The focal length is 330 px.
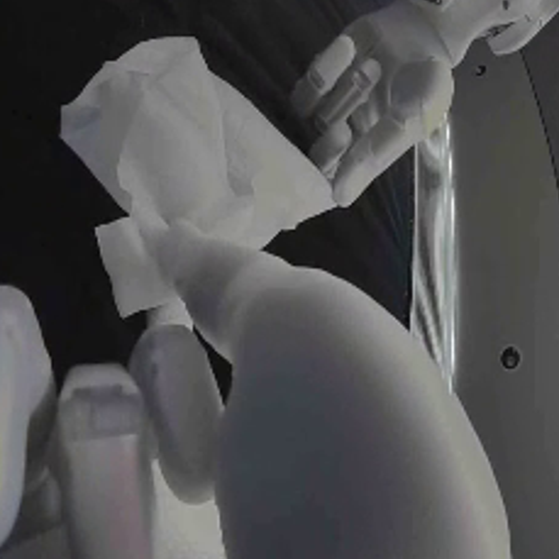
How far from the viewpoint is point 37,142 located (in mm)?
456

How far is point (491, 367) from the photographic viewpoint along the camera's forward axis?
4.159 ft

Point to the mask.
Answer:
(189,152)

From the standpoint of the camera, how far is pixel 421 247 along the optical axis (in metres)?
1.640

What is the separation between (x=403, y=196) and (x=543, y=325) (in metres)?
0.848

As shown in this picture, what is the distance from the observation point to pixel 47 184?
0.464m

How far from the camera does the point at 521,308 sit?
1250mm

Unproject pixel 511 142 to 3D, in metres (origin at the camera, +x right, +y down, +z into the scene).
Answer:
(1.220, -0.604, 1.474)

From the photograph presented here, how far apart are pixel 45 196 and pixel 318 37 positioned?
3.746ft

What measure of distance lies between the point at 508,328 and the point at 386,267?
0.600m

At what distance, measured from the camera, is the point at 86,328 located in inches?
19.08

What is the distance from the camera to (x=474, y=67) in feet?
5.719

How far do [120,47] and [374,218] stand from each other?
3.629ft

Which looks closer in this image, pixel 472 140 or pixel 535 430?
pixel 535 430

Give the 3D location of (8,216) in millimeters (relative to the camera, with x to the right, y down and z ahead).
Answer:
(-422, -95, 408)

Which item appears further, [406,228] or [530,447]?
[406,228]

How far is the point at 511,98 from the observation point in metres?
1.523

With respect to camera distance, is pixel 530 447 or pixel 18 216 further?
pixel 530 447
